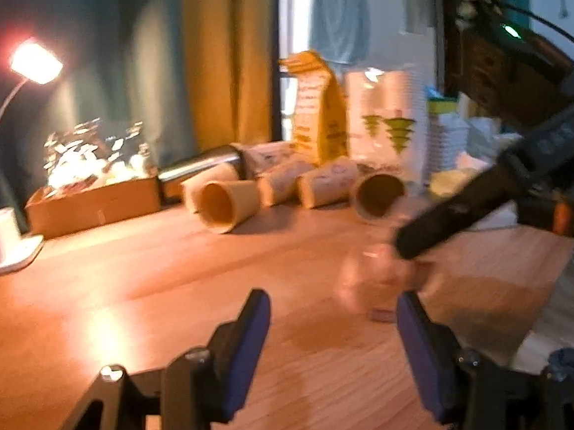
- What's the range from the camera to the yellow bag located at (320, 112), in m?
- 0.534 meters
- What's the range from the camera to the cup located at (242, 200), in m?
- 0.398 meters
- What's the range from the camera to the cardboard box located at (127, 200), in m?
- 0.438 meters
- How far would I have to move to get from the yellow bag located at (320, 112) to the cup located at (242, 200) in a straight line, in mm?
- 240 millimeters
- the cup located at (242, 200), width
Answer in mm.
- 91 millimeters
